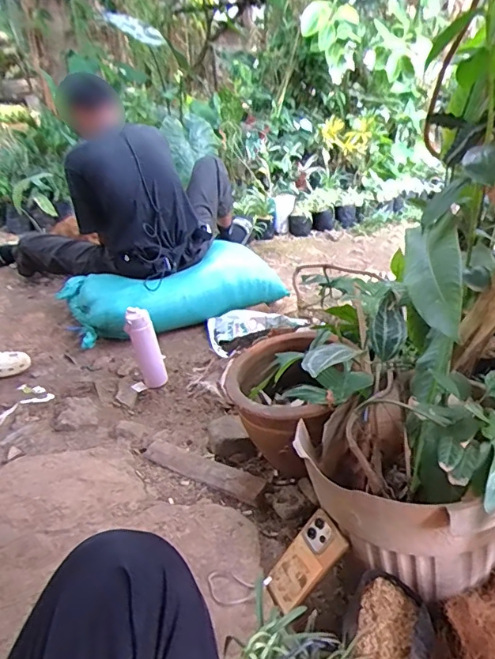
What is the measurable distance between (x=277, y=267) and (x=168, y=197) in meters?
0.714

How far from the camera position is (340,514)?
0.719m

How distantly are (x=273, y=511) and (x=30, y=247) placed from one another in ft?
4.594

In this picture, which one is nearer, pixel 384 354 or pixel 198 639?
pixel 198 639

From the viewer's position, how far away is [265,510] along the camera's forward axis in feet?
3.252

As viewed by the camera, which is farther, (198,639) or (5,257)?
(5,257)

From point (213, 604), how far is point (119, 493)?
1.061ft

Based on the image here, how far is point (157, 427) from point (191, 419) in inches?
3.66

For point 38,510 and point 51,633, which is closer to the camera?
point 51,633

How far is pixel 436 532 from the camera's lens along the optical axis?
25.07 inches

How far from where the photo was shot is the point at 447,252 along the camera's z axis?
0.687 meters

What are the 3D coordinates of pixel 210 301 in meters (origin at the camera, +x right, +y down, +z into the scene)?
(-0.131, -0.100, 1.725)

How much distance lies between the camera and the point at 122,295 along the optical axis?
163.7 cm

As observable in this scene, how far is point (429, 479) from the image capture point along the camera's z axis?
79.6 cm

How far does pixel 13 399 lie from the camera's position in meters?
1.455

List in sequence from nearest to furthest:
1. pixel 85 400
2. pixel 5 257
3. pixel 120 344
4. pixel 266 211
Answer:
pixel 85 400, pixel 120 344, pixel 5 257, pixel 266 211

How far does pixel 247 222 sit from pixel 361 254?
0.582 m

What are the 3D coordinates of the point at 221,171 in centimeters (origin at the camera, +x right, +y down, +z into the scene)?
(-10.3, -63.6, 193.6)

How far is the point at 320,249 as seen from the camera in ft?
8.065

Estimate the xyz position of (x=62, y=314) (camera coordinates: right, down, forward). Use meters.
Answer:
(-0.701, -0.055, 1.825)

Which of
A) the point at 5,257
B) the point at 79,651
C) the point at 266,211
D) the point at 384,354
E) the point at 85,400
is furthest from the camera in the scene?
the point at 266,211

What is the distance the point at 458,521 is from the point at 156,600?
15.72 inches

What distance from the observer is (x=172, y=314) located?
168.5 cm
